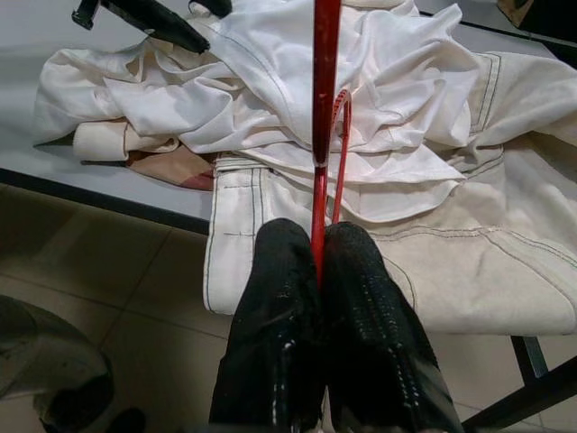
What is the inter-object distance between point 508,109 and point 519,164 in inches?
1.79

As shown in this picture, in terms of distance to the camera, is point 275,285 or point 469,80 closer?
point 275,285

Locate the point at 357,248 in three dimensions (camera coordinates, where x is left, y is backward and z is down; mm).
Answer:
(-14, -76, 8)

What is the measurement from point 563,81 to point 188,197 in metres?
0.293

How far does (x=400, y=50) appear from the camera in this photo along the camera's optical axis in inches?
10.87

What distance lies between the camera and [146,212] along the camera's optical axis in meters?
0.237

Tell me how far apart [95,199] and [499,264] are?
268 mm

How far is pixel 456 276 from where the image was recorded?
0.707 feet

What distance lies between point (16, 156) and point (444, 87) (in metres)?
0.321

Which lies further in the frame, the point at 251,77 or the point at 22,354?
the point at 22,354

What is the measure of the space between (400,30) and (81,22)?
23.8 cm

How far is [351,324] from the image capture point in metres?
0.061

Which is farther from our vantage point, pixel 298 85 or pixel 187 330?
pixel 187 330

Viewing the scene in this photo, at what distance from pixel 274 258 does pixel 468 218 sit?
8.60 inches

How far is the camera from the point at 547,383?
0.443 metres

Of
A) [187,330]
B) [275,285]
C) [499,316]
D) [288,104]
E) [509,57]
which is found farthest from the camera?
[187,330]

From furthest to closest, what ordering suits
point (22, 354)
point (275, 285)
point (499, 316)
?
point (22, 354) > point (499, 316) > point (275, 285)

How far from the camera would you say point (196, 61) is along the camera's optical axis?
0.841 feet

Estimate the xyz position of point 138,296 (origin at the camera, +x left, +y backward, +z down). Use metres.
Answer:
(0.404, -0.961, 0.224)

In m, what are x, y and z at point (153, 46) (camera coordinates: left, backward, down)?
(0.097, -0.257, -0.119)

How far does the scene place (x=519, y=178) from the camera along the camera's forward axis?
0.288m

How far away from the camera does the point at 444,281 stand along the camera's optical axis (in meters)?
0.209

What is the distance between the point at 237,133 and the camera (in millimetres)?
240
